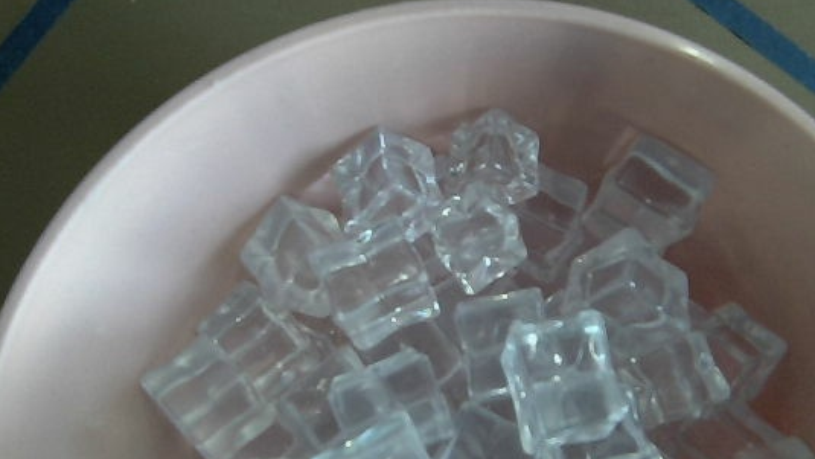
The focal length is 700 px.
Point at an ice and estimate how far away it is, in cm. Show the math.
Pixel: (293, 226)
Opposite edges: (279, 307), (300, 204)
Apparent size = √((300 − 279)² + (307 − 204)²) = 105 px
Actual size ≈ 2.8 cm
Depth = focal length × actual size / apparent size = 700 × 2.8 / 105 = 18.7 cm
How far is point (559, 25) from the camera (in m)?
0.142
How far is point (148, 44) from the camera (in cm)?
23.7
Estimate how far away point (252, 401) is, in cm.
18.2
